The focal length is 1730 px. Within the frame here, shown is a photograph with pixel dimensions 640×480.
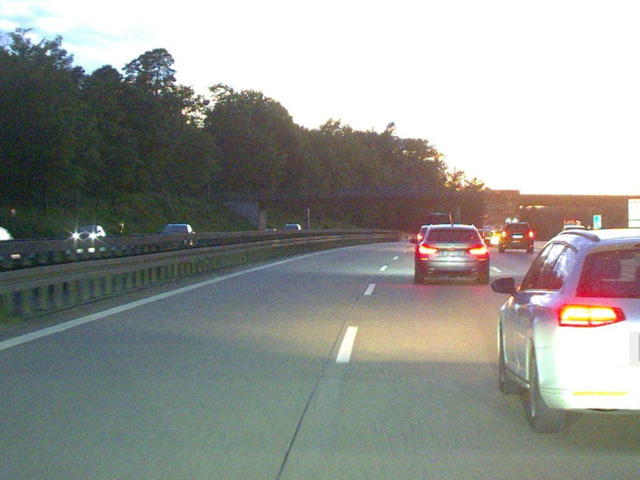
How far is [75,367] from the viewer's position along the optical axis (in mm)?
17306

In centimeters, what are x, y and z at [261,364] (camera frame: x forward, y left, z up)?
(1775, 60, -127)

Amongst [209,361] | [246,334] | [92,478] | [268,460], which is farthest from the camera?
[246,334]

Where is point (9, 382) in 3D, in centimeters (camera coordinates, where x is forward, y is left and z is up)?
(1584, 284, -130)

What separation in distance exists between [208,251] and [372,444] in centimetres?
3625

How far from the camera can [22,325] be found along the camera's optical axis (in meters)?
24.2

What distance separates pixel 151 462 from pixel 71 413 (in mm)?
2884

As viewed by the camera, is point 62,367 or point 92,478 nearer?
point 92,478

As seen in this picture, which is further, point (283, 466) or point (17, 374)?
point (17, 374)

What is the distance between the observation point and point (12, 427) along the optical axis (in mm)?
12491

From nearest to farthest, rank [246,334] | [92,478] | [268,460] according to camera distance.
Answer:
[92,478] → [268,460] → [246,334]

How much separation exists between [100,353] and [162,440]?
7.40 m

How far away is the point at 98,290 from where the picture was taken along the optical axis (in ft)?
109

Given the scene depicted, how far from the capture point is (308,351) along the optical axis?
1943 cm

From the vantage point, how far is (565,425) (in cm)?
1098

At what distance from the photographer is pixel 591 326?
33.9 ft

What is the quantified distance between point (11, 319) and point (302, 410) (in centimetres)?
1172

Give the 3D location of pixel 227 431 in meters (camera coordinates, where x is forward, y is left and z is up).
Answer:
(12.21, 0.65, -1.35)

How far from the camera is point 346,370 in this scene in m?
17.1

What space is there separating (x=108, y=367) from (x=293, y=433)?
228 inches

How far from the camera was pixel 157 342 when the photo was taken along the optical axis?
20.9 metres

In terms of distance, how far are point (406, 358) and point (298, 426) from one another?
6.22 metres

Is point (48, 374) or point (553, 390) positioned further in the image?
point (48, 374)
